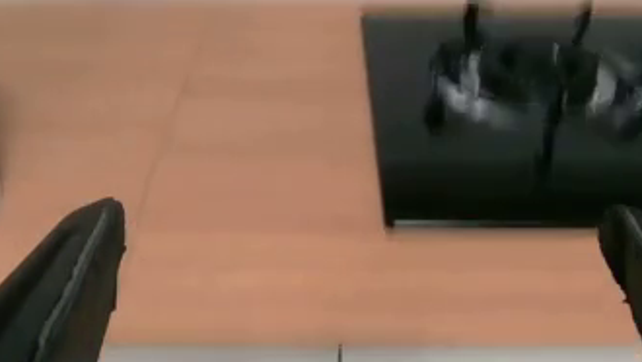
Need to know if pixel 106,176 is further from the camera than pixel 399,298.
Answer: yes
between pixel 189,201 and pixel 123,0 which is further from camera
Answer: pixel 123,0
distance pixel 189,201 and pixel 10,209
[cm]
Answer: ~13.9 cm
